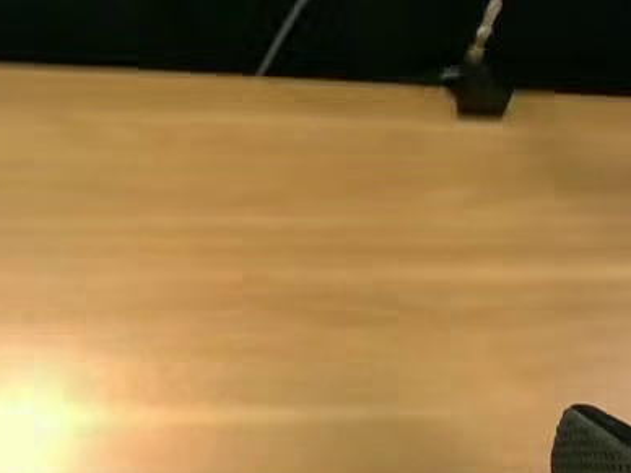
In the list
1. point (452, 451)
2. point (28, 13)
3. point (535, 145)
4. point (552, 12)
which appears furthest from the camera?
point (552, 12)

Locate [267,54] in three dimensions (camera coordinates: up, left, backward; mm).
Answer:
(231, 62, -801)

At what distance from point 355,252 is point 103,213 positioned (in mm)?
189

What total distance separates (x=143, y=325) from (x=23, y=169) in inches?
7.02

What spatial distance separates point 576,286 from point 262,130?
279mm

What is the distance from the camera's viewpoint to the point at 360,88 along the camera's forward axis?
0.630m

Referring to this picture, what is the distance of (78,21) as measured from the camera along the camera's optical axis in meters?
0.714

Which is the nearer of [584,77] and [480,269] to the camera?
[480,269]

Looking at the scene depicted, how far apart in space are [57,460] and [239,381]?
0.112 meters

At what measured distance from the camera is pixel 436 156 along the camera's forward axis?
0.573 m

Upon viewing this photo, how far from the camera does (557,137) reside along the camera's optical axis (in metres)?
0.624

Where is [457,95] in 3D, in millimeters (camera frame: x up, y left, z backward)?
(135, -134, -621)

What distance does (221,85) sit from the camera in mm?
596

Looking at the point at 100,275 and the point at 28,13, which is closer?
the point at 100,275

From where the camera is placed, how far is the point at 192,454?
13.68 inches

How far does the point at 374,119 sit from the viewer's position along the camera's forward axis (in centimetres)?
59.6

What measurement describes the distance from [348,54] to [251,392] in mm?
559

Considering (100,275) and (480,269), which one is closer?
(100,275)

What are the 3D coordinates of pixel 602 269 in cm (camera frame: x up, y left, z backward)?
(-2.5, -21.7, -50.8)

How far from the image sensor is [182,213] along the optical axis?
473mm

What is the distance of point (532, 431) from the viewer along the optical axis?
39.8 centimetres

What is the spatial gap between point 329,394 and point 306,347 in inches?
1.38

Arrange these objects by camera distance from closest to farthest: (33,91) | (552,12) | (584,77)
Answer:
(33,91)
(552,12)
(584,77)
